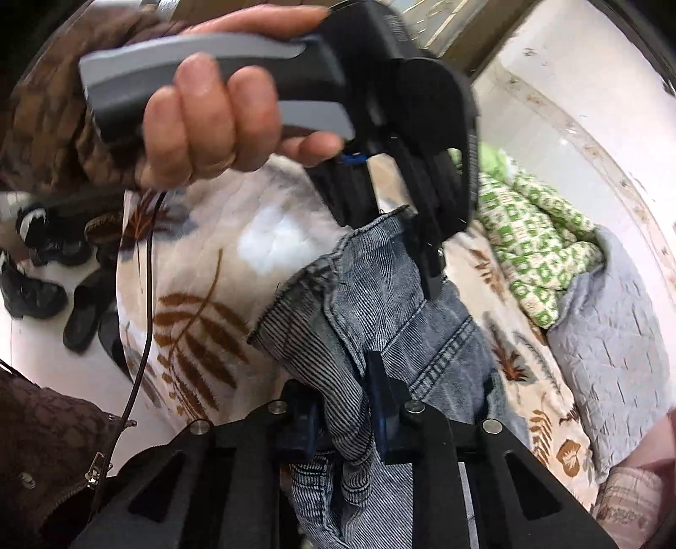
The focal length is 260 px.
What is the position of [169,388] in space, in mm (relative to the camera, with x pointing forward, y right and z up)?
(144, -122, -71)

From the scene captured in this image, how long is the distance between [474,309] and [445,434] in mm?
327

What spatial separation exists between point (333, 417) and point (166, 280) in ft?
0.550

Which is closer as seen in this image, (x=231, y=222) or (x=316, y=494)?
(x=316, y=494)

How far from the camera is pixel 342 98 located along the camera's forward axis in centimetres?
8.6

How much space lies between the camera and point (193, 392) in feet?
0.476

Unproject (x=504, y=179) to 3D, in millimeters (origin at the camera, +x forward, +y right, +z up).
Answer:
(518, 409, 271)

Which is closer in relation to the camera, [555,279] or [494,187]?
[555,279]

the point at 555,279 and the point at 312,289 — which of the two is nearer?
the point at 312,289

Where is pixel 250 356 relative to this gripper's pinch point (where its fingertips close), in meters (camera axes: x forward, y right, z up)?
(0.035, -0.063, -0.010)

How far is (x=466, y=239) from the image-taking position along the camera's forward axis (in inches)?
18.12

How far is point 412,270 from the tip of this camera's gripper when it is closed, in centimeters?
7.0

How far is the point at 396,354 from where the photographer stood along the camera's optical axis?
135 mm

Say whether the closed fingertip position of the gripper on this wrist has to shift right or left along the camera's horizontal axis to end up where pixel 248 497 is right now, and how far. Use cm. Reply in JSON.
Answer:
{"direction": "left", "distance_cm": 2.2}

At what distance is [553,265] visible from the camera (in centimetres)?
43.3

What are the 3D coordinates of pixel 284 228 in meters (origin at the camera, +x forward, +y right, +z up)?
(0.238, -0.054, 0.056)

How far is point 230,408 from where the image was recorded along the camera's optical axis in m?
0.146

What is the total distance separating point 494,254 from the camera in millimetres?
517

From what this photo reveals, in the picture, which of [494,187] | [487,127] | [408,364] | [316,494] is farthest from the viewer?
[487,127]

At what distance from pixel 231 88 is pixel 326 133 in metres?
0.047

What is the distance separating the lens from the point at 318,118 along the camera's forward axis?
89 millimetres

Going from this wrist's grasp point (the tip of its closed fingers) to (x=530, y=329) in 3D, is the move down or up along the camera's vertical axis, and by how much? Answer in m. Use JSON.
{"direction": "down", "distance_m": 0.054}

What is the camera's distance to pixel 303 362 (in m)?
0.093

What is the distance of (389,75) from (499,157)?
66.4 centimetres

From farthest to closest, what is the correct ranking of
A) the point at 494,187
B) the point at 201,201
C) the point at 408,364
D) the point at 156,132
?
the point at 494,187 > the point at 201,201 > the point at 408,364 > the point at 156,132

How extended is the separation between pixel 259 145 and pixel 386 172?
360 mm

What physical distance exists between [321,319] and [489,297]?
0.396 meters
